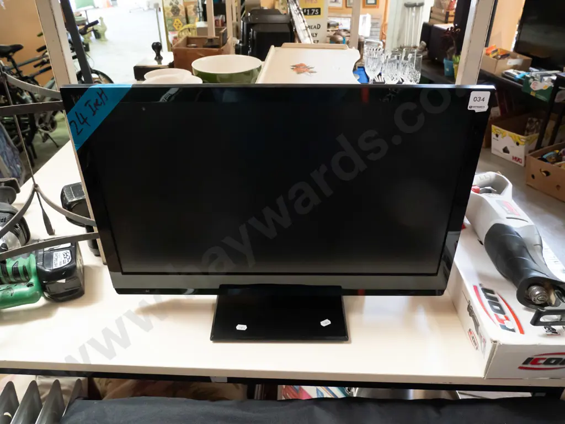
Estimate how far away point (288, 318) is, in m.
0.78
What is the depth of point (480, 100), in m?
0.60
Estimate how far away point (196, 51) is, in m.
2.03
